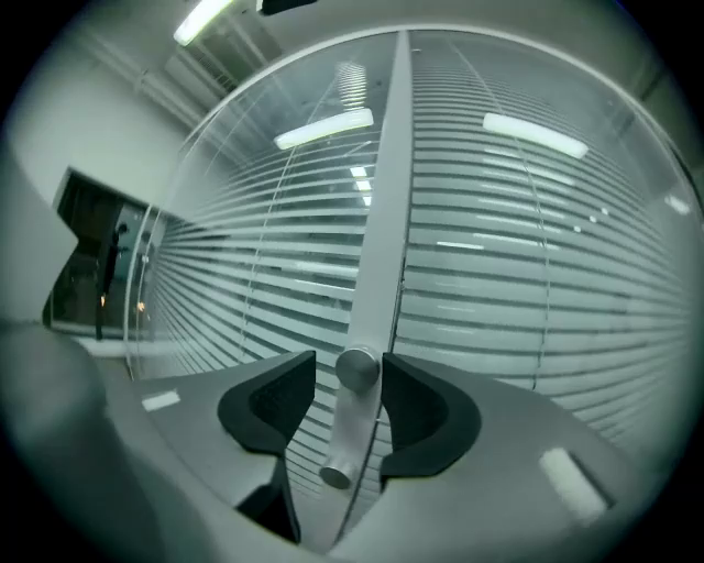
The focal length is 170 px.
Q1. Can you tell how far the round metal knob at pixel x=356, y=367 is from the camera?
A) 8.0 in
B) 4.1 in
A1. B

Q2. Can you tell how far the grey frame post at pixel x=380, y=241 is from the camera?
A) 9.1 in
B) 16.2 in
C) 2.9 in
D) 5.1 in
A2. D

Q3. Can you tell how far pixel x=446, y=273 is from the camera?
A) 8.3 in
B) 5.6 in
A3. B

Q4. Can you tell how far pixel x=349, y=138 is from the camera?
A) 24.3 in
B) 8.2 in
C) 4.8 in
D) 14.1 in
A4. B

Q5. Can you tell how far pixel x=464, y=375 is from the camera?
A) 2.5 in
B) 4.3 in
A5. A

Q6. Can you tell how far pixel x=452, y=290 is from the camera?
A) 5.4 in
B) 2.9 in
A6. A

